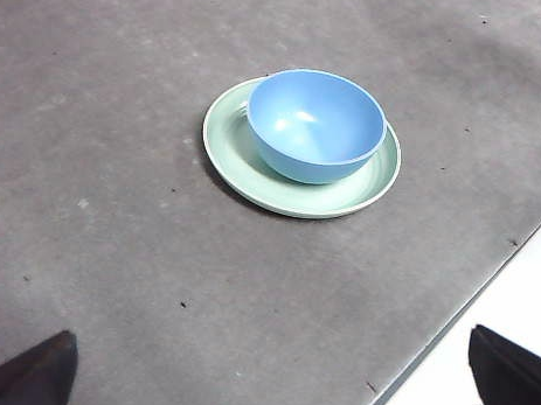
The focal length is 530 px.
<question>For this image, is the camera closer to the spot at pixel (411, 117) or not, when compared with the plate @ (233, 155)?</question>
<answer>No</answer>
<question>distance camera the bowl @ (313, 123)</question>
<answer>559 mm</answer>
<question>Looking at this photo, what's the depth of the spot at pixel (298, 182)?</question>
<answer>516 mm</answer>
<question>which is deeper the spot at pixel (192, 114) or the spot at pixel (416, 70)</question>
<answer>The spot at pixel (416, 70)</answer>
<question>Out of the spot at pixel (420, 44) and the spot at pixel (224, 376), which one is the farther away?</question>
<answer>The spot at pixel (420, 44)</answer>
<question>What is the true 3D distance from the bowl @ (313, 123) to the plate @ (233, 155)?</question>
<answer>97 mm</answer>
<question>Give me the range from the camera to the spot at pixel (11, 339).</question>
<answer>385 mm</answer>
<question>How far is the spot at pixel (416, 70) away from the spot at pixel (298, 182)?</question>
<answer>272 mm</answer>
